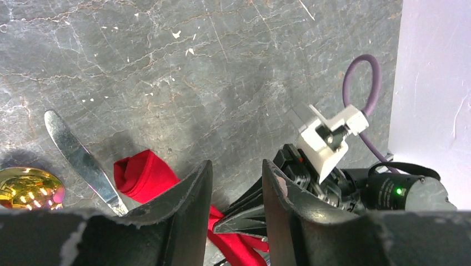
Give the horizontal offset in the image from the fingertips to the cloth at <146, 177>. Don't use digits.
eighty-three millimetres left
